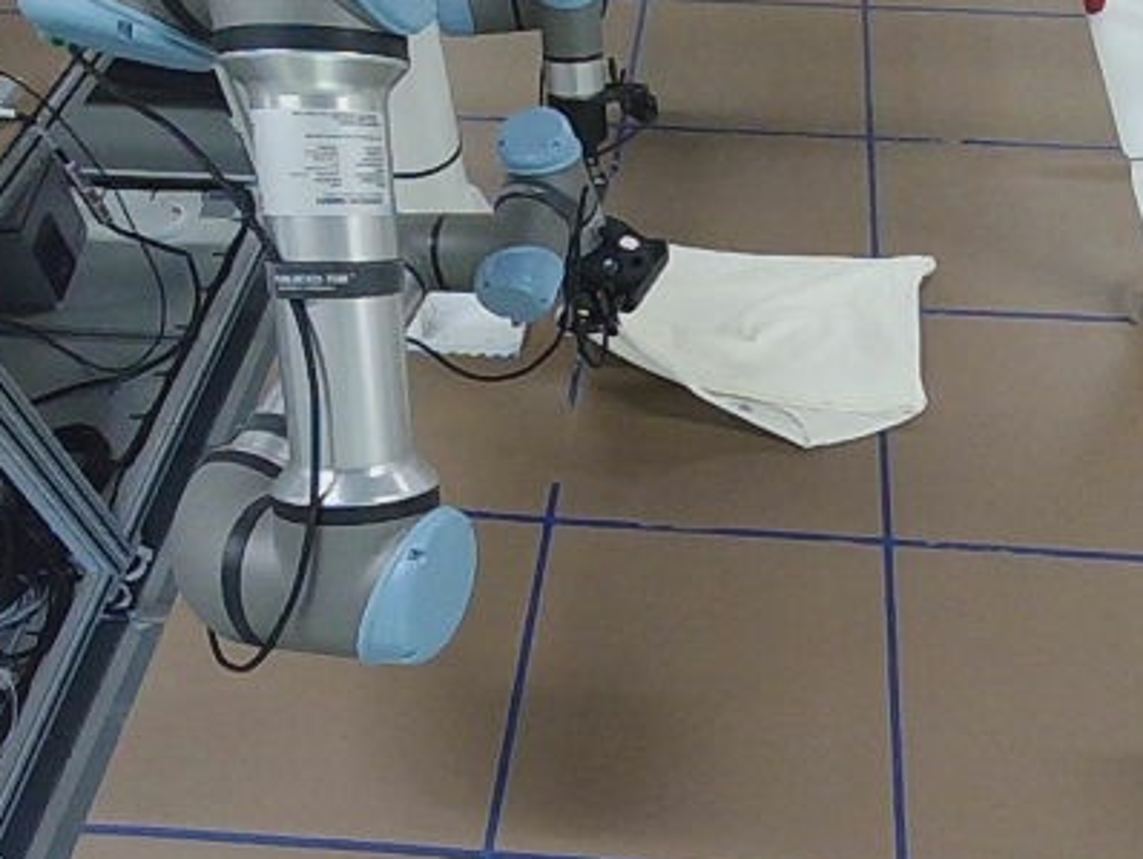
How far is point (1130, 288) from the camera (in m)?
1.484
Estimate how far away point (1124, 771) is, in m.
1.075
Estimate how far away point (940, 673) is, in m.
1.137
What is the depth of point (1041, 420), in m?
1.351
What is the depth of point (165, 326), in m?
2.403
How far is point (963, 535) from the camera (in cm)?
124.9
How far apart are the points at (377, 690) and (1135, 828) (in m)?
0.781
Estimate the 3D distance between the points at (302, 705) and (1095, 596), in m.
0.876
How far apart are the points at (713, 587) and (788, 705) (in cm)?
16.6
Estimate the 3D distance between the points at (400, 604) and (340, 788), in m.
0.434
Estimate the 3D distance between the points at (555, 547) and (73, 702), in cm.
130.4
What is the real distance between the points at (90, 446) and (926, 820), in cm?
197.8
